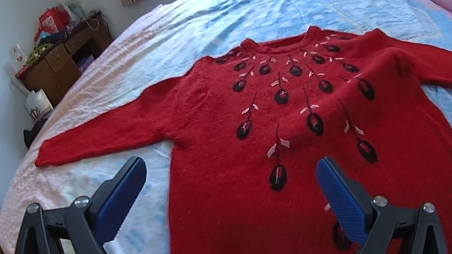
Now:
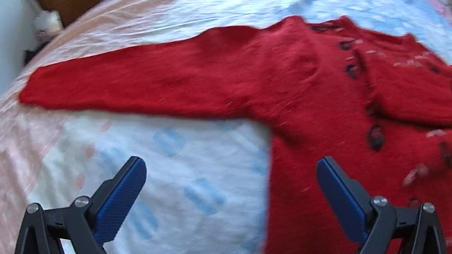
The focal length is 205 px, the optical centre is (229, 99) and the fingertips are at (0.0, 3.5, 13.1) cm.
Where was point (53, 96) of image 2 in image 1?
[60, 156]
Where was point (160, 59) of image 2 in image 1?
[120, 117]
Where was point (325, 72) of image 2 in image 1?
[211, 96]
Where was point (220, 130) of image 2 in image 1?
[150, 150]
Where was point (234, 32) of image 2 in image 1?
[160, 86]
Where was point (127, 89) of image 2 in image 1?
[103, 141]
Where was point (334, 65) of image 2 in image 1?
[222, 87]
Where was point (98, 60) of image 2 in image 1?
[84, 127]
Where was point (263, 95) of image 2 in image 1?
[170, 124]
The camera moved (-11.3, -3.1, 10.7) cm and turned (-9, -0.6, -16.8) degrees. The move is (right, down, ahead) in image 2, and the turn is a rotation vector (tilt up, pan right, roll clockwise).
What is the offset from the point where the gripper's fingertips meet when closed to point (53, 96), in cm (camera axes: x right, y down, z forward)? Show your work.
In image 1: (60, 156)
Lens distortion: too large to triangulate
Depth by eye ≈ 20.5 cm
Right of the camera ≈ -24.4 cm
Down from the camera ≈ -0.4 cm
Offset = (right, down, depth) - fingertips = (-24.4, -0.4, 20.5) - (0.0, 3.5, 13.1) = (-24.4, -3.9, 7.4) cm
Between the fingers? no
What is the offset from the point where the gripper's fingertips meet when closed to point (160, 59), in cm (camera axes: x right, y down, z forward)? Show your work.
In image 1: (120, 117)
Lens distortion: too large to triangulate
Depth by eye ≈ 24.2 cm
Right of the camera ≈ -8.6 cm
Down from the camera ≈ -4.9 cm
Offset = (right, down, depth) - fingertips = (-8.6, -4.9, 24.2) - (0.0, 3.5, 13.1) = (-8.6, -8.4, 11.1) cm
Between the fingers? no
